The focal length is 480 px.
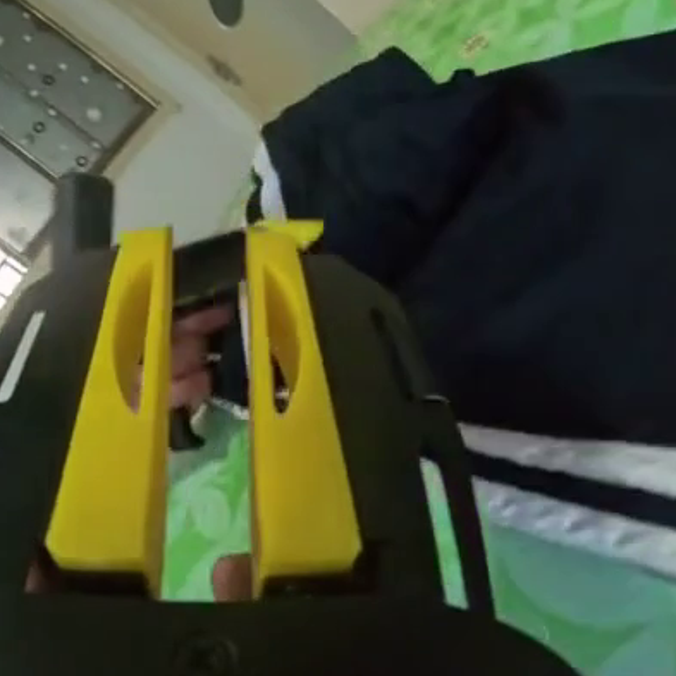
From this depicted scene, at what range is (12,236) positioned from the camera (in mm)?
1997

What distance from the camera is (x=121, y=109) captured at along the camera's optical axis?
2.360m

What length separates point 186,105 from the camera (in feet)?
8.400

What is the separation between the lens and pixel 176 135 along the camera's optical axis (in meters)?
2.526

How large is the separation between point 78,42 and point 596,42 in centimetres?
291.7

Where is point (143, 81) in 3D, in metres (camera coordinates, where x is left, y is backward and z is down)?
(1.089, -2.410, -1.518)

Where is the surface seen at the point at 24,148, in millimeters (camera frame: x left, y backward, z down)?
(1616, -2034, -1004)

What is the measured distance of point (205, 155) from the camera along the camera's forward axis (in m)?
2.630

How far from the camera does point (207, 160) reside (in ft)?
8.646

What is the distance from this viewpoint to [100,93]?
2.287 metres

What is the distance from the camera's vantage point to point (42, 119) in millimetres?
2084

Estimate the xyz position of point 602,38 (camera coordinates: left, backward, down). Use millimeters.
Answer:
(-222, -311, -222)

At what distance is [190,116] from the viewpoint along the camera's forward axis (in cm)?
257.7
